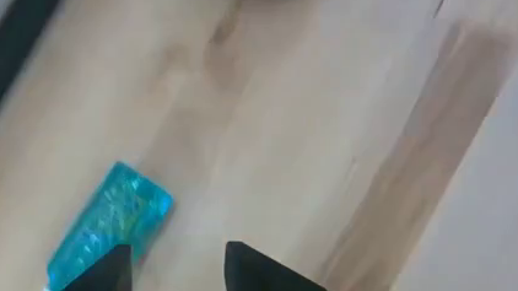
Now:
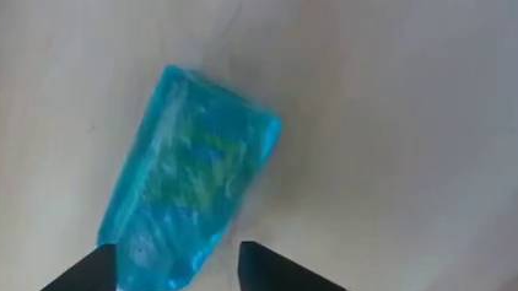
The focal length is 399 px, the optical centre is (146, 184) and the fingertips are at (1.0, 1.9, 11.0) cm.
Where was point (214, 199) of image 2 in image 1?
[128, 234]
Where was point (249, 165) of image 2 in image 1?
[153, 221]
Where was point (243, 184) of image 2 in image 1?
[147, 233]
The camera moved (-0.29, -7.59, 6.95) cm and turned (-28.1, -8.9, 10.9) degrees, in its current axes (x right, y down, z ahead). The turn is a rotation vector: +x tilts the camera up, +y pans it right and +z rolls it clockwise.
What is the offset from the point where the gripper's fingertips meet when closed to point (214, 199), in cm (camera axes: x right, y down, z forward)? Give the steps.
Match in image 1: (128, 234)
Lens distortion: small
Corrected for the turn = (128, 234) rotated by (28.1, 8.9, -10.9) degrees = (183, 28)
Parallax in y = 28 - 199 = -171 px
Pixels from centre = 28 - 184 = -156 px
Depth = (focal length * move down - pixels from centre * move ahead) / parallax = (399 * (-7.59) - (-156) * 6.95) / (-171) = (-3028.41 - (-1084.2)) / (-171) = -1944.21 / (-171) = 11.4 cm
Right of the camera = (x - centre x) * depth / focal length = (214 - 146) * 11.4 / 399 = 1.9 cm
Down from the camera = (y - centre y) * depth / focal length = (199 - 184) * 11.4 / 399 = 0.4 cm
Offset = (right, down, depth) - fingertips = (1.9, 0.4, 11.4) - (1.0, 1.9, 11.0) = (0.9, -1.5, 0.4) cm
Between the fingers? maybe
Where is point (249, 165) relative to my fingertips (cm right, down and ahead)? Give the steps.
Match in image 1: (153, 221)
Lens distortion: small
Corrected for the turn = (153, 221) rotated by (28.1, 8.9, -10.9) degrees = (207, 7)
Parallax in y = 7 - 165 = -158 px
Pixels from centre = 7 - 184 = -177 px
Depth = (focal length * move down - pixels from centre * move ahead) / parallax = (399 * (-7.59) - (-177) * 6.95) / (-158) = (-3028.41 - (-1230.15)) / (-158) = -1798.26 / (-158) = 11.4 cm
Right of the camera = (x - centre x) * depth / focal length = (249 - 146) * 11.4 / 399 = 2.9 cm
Down from the camera = (y - centre y) * depth / focal length = (165 - 184) * 11.4 / 399 = -0.5 cm
Offset = (right, down, depth) - fingertips = (2.9, -0.5, 11.4) - (1.0, 1.9, 11.0) = (1.9, -2.4, 0.4) cm
Between the fingers? no
